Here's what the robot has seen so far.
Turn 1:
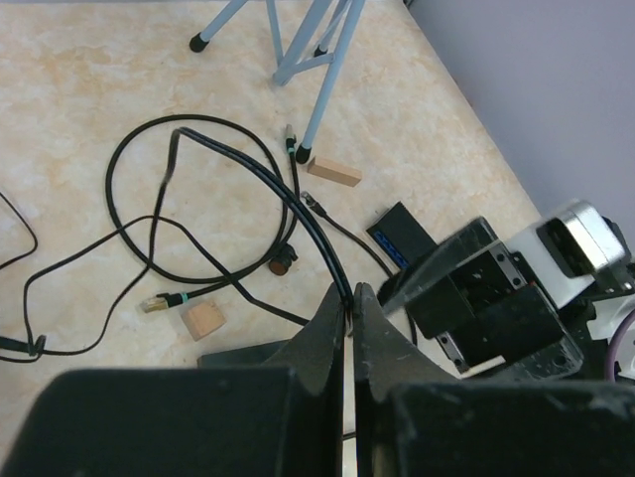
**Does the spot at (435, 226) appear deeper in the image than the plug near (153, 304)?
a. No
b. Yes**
b. Yes

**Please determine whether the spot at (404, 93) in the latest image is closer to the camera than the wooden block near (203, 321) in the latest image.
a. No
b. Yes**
a. No

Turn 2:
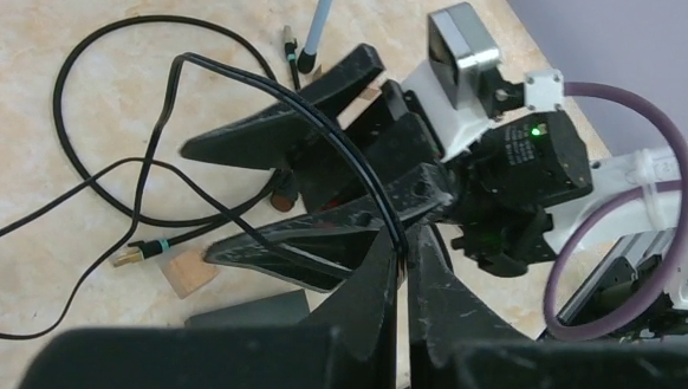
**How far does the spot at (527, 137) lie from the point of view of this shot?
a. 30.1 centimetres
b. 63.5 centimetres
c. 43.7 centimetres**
a. 30.1 centimetres

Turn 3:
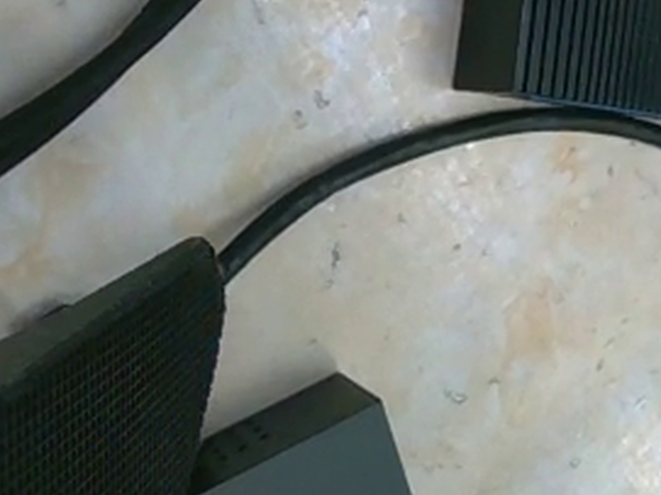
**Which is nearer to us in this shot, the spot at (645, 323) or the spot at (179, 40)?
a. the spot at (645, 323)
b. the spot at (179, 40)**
b. the spot at (179, 40)

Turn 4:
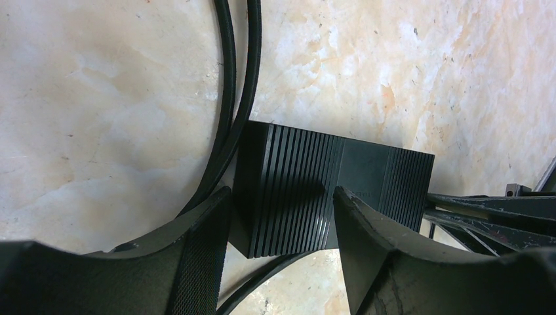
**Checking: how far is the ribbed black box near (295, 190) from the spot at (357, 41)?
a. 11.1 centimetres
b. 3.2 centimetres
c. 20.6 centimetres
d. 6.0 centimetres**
a. 11.1 centimetres

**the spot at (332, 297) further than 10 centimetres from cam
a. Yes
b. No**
a. Yes

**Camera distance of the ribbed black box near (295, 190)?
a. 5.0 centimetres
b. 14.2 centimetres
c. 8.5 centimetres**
b. 14.2 centimetres

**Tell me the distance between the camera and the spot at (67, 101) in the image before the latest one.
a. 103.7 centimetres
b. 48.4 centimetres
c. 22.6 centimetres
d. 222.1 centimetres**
c. 22.6 centimetres

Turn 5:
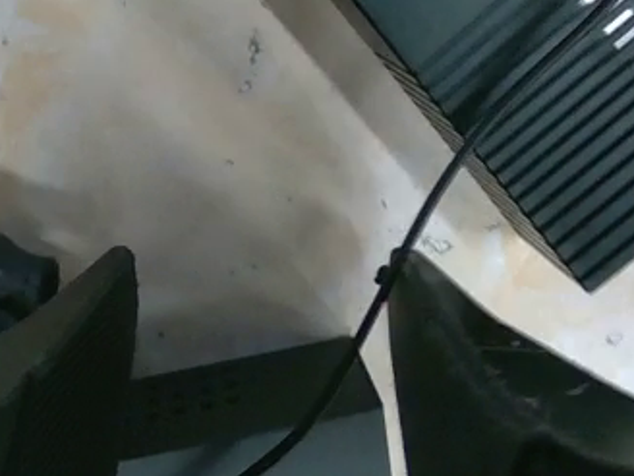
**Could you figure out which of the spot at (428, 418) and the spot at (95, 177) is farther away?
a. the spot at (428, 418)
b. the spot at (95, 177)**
b. the spot at (95, 177)

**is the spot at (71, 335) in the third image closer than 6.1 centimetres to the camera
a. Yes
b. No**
b. No

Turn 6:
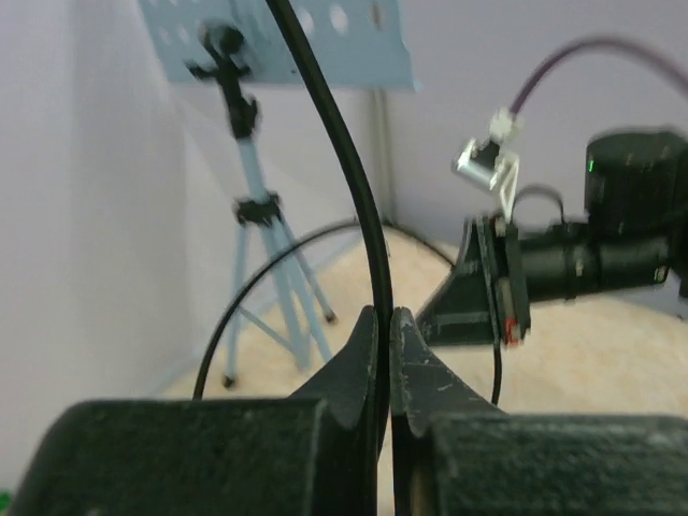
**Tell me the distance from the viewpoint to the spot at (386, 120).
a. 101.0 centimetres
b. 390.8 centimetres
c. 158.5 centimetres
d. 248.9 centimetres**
a. 101.0 centimetres

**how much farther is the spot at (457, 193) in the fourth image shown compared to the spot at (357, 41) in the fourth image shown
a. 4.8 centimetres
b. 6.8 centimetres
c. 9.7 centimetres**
c. 9.7 centimetres

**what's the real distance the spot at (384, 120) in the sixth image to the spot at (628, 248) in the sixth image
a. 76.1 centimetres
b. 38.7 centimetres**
a. 76.1 centimetres

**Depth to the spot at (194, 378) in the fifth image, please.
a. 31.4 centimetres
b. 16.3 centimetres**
b. 16.3 centimetres

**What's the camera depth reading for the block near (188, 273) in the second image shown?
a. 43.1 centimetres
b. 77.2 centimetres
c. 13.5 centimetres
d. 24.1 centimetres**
a. 43.1 centimetres

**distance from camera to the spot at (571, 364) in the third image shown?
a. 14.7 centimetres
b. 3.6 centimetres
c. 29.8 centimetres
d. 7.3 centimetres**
c. 29.8 centimetres

